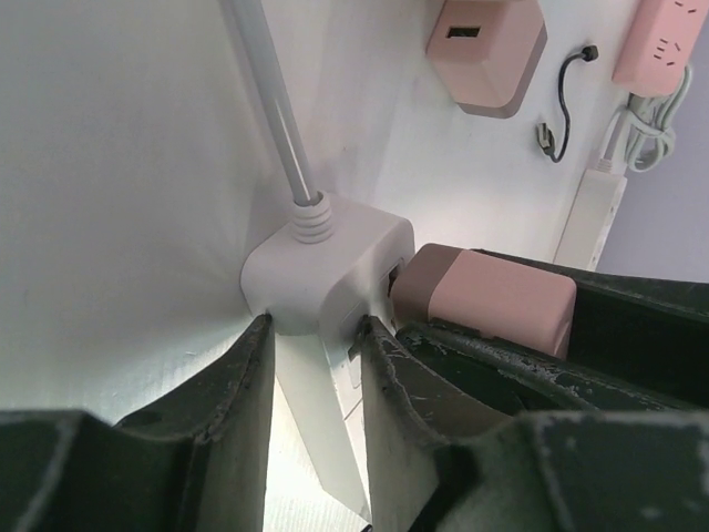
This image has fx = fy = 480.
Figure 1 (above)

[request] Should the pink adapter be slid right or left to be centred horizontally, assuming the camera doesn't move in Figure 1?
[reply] left
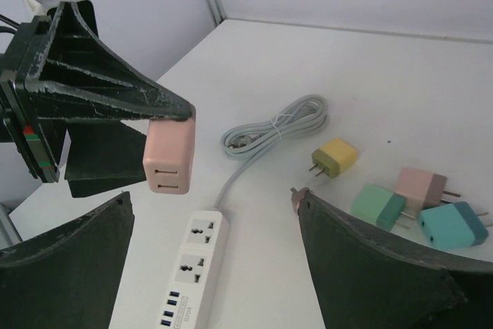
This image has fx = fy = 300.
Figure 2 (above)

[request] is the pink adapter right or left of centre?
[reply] left
